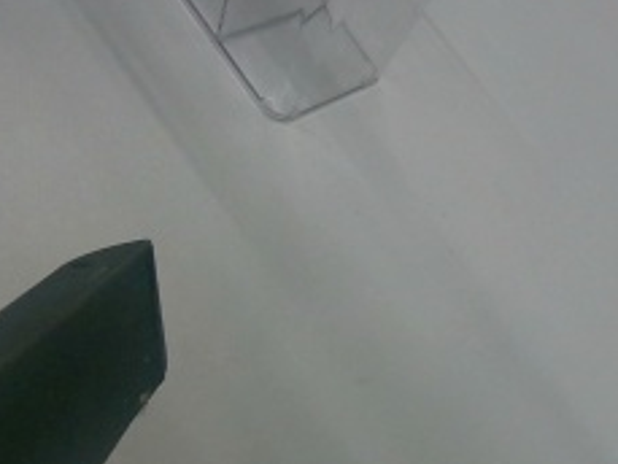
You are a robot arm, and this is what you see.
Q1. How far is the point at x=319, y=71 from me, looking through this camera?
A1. 8.2 in

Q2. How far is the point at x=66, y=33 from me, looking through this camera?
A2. 8.7 in

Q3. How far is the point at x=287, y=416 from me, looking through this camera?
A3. 7.5 in

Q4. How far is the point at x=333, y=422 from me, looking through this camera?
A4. 7.6 in

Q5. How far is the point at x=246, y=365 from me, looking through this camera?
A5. 7.6 in

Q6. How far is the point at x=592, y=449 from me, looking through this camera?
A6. 8.4 in

